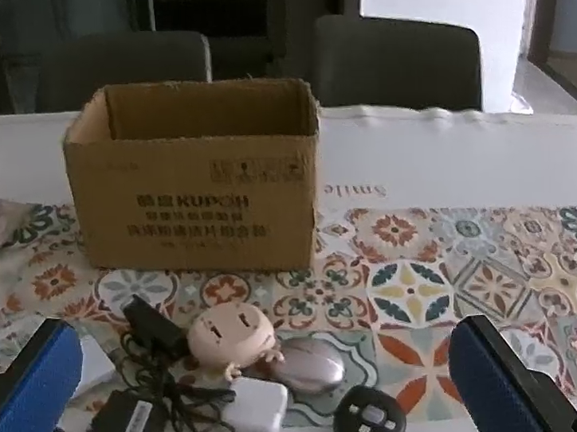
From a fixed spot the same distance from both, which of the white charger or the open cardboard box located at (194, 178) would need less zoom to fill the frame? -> The open cardboard box.
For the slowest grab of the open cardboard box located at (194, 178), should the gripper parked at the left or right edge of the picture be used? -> Right.
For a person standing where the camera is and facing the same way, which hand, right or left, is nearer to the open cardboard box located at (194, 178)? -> Left.
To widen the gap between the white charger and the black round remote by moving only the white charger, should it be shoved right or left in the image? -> Left.
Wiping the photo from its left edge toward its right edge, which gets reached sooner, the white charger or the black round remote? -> The white charger.
